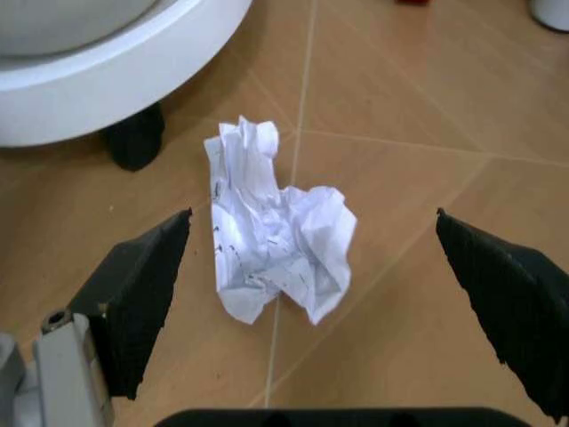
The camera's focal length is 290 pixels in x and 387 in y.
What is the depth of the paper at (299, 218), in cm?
25.9
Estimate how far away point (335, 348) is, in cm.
23.4
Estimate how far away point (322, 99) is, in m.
0.331
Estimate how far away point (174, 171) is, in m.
0.302
